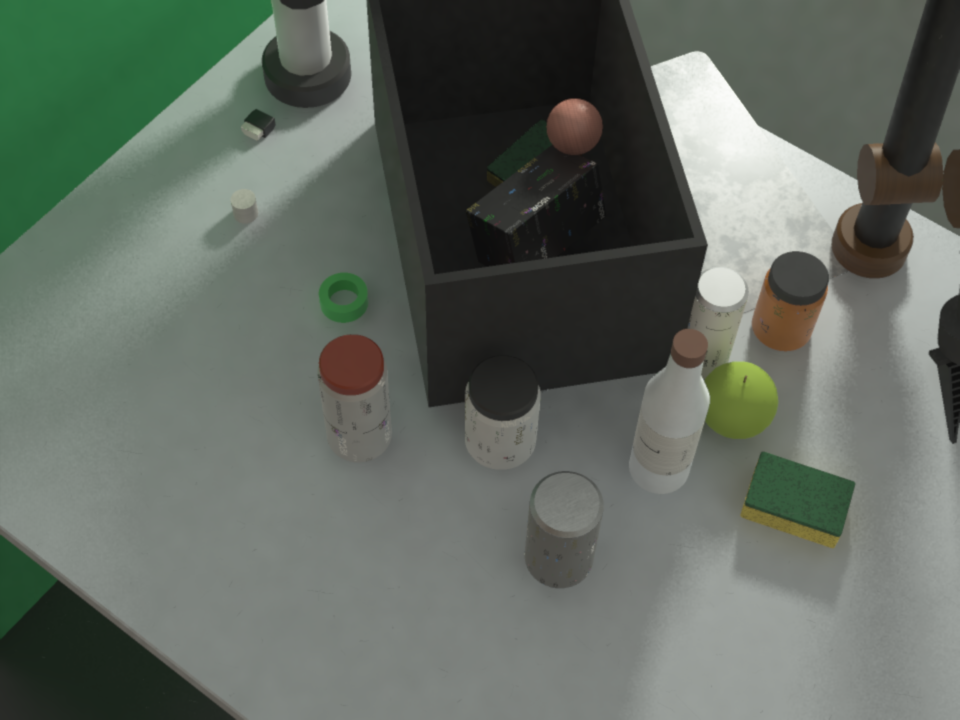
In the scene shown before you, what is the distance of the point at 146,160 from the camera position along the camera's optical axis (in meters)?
1.675

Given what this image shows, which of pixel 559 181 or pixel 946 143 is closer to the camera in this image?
pixel 559 181

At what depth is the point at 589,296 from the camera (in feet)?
4.564

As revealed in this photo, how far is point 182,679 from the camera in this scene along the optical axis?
7.290ft

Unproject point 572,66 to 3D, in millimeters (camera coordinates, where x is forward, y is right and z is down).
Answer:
(1672, 104, -329)

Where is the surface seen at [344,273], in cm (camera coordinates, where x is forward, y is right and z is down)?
(157.6, -14.3, -9.1)

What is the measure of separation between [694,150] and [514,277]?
44.3 centimetres

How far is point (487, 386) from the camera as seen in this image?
4.589ft

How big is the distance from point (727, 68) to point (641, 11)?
15.8 cm

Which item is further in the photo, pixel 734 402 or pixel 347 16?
pixel 347 16

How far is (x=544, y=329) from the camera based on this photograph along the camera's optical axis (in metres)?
1.426

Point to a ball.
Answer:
[574, 126]

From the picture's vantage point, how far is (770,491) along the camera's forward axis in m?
1.435

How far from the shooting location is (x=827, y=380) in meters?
1.539

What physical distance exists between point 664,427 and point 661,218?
0.756 feet

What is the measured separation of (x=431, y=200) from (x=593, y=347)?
29.2cm

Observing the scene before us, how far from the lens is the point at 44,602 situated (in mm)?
2282

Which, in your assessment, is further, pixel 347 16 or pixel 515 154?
pixel 347 16
